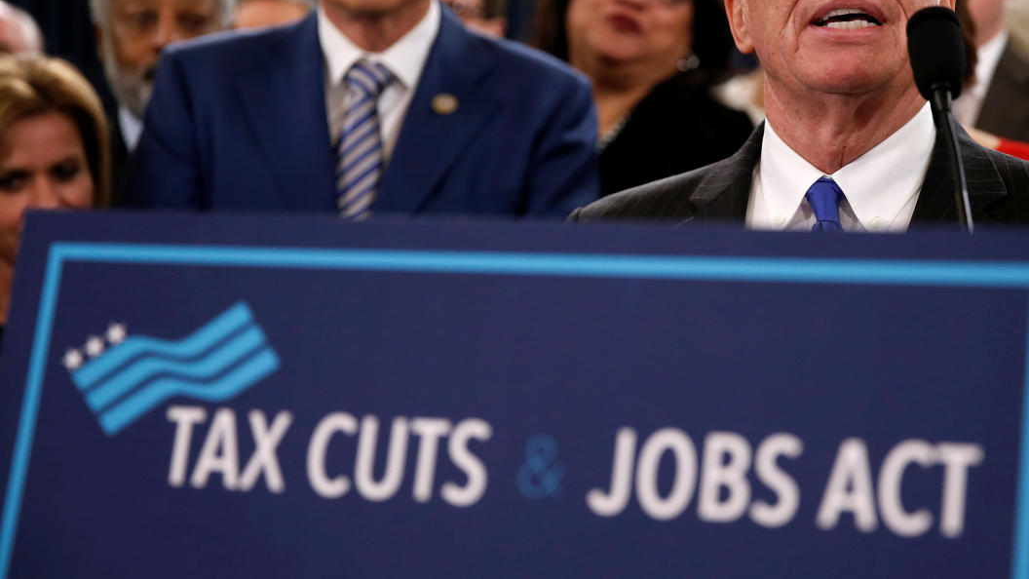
**please estimate depth for the bald man speaking
Answer in meters.**
Approximately 1.80 metres

**please estimate depth for the dark pinstripe suit jacket
Answer in meters.**
Approximately 1.73 metres

**Tell me the distance from the viewpoint to the microphone stand. Answer in meters.**
Approximately 1.47 metres

